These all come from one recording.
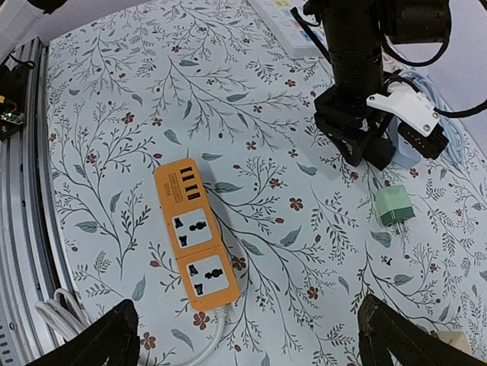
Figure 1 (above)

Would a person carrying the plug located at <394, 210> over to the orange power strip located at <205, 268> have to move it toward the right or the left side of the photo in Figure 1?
left
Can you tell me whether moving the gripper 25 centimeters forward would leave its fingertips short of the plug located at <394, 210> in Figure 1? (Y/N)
N
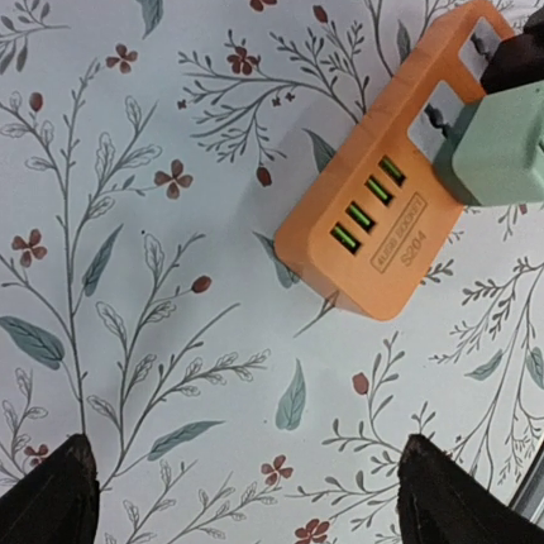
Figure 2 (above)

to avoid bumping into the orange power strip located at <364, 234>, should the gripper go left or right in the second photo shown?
left
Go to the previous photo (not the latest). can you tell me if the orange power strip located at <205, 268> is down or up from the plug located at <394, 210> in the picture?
down
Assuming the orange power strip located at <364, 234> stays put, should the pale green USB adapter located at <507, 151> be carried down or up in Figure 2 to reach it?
down
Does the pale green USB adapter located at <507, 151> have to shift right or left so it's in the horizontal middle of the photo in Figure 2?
left
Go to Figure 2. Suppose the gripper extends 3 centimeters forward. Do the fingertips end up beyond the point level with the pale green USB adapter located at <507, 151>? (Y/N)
N
